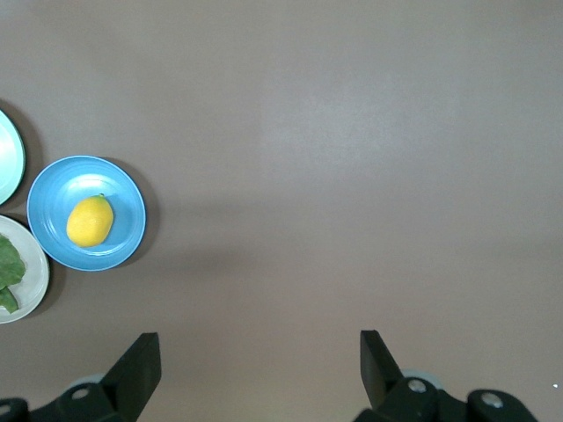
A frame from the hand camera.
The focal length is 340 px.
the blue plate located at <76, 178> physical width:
196 millimetres
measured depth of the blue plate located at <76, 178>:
583 millimetres
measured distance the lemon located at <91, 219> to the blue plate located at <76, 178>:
98 millimetres
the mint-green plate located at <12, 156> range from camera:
568 millimetres
